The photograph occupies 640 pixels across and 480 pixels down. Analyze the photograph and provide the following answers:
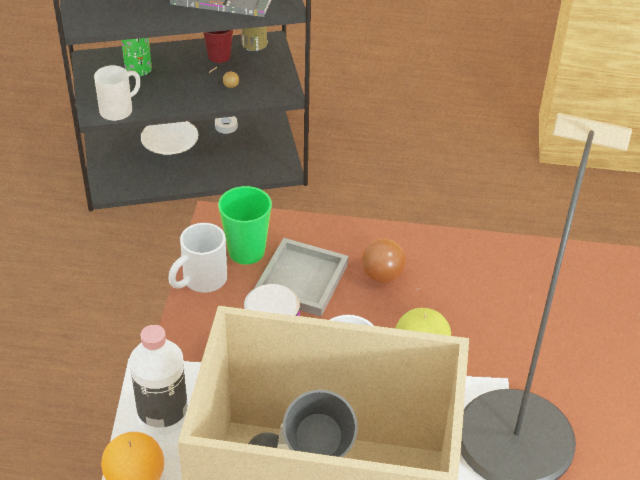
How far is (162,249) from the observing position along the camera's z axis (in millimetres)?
2722

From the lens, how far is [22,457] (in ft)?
7.498

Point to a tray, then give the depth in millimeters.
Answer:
(306, 273), 1680 millimeters

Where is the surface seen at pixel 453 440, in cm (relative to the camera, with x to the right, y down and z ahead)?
(14.4, 21.6, 120.5)

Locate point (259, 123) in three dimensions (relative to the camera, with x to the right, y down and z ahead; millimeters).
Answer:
(-165, -318, 3051)

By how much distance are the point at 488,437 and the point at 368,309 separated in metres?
0.281

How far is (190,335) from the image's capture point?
1592mm

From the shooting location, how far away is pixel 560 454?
1.438 meters

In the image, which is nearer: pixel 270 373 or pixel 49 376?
pixel 270 373

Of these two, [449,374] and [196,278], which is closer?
[449,374]

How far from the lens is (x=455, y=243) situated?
1.737 m

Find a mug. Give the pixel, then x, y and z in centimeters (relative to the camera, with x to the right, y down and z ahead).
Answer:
(201, 265), at (-17.1, 3.7, 161.2)

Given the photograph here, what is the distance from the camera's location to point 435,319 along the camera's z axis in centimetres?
153.0

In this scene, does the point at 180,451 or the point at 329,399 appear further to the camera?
the point at 329,399

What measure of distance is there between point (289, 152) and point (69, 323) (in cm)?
77.1

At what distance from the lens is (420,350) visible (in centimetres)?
132.2

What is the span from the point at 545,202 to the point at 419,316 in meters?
1.427

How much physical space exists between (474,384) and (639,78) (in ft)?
4.826

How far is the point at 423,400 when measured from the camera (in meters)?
1.386
